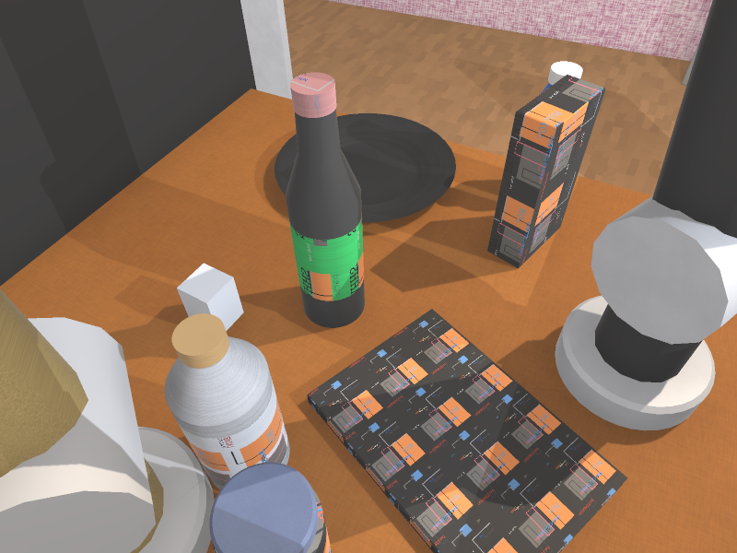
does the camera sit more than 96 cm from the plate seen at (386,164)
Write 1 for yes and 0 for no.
0
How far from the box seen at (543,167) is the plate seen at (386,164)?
25.0 cm
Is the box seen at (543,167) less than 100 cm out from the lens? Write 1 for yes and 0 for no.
1
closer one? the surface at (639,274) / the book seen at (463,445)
the surface at (639,274)
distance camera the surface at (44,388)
24.6 cm
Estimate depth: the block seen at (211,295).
47.9 cm
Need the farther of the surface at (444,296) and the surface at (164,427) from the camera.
the surface at (444,296)
